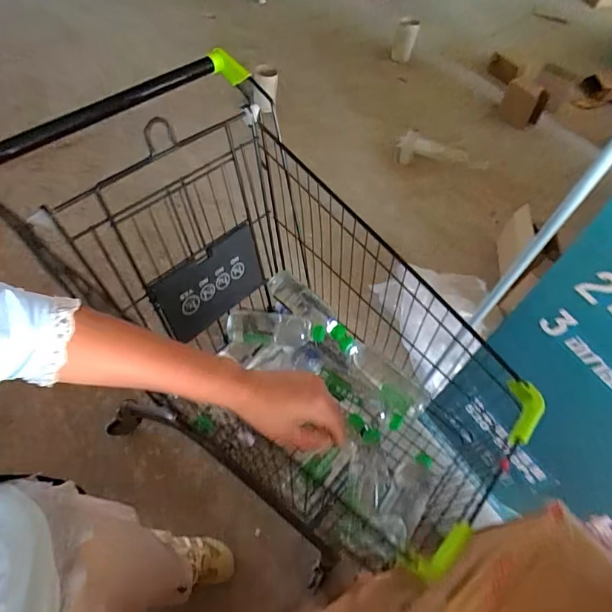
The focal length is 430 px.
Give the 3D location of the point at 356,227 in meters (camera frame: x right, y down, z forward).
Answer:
(0.085, -0.133, 0.720)

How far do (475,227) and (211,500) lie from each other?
1.349 m

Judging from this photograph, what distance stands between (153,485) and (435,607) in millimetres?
884

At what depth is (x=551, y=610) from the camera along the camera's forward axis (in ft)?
1.343

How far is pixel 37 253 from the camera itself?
581 millimetres

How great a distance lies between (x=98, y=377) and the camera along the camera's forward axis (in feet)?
1.255

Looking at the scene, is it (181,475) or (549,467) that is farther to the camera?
(181,475)

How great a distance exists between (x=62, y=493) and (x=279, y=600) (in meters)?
0.798

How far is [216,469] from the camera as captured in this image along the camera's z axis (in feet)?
3.845

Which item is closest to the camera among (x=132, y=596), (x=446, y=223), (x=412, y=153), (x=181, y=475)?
(x=132, y=596)

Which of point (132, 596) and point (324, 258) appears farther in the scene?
point (324, 258)

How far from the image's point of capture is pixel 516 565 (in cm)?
44.0

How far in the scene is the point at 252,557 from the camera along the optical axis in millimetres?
1074

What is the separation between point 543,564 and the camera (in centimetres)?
42.8

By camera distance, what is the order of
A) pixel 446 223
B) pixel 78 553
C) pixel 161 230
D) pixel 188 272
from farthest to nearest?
pixel 446 223, pixel 188 272, pixel 161 230, pixel 78 553

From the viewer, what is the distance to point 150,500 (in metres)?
1.127

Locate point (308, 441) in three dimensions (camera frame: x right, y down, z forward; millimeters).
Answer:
(3, 137, 433)

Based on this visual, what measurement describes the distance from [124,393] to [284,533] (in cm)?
58.9

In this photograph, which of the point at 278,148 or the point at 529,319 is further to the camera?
the point at 529,319

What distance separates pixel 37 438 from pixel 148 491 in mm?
359

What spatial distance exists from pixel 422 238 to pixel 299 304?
103.8 cm

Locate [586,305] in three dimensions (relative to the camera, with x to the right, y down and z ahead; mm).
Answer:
(450, -1, 686)

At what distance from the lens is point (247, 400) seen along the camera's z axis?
404 millimetres
